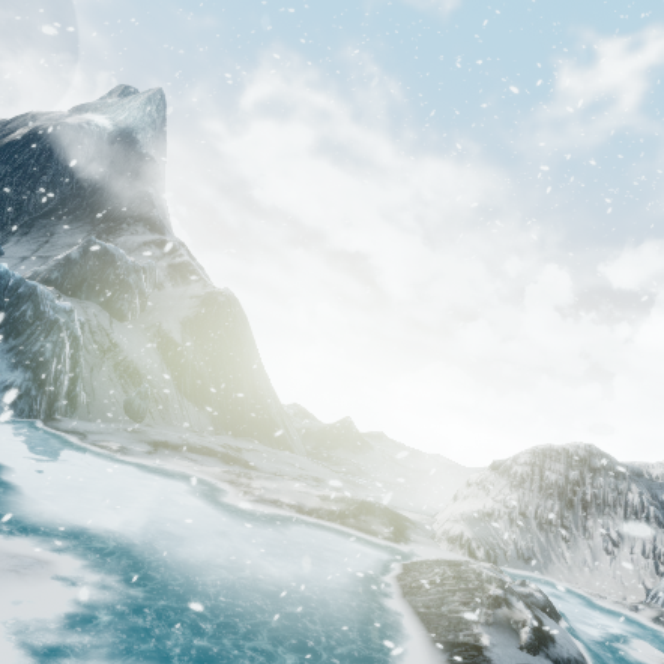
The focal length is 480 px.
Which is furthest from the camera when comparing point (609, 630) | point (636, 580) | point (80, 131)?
point (80, 131)

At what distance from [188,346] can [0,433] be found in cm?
1600

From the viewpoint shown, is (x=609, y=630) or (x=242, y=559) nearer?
(x=242, y=559)

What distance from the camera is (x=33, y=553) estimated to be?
752 cm

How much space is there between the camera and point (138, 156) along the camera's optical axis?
169 ft

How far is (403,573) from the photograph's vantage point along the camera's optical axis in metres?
11.0

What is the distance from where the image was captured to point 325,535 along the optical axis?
13977 mm

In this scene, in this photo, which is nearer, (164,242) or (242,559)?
(242,559)

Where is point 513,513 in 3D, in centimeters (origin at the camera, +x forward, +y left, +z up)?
(1744, -697, -700)

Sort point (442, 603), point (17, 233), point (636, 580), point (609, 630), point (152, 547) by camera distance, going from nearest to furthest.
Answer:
point (442, 603), point (152, 547), point (609, 630), point (636, 580), point (17, 233)

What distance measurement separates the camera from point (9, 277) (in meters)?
24.4

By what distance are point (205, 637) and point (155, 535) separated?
4429mm

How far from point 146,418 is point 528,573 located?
784 inches

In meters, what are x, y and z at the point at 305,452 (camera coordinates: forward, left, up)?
(38.46, 2.03, -9.94)

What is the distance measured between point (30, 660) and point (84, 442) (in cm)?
1407

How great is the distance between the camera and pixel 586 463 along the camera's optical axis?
19420mm

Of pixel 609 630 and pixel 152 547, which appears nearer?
pixel 152 547

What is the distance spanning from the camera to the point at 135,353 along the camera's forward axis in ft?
95.7

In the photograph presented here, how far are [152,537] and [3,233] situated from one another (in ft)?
124

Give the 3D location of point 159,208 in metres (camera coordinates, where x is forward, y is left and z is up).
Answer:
(48.40, 16.14, 11.48)

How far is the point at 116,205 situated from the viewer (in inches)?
1831

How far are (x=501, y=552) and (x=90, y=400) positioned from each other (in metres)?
20.2

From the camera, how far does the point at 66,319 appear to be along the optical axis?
25325mm
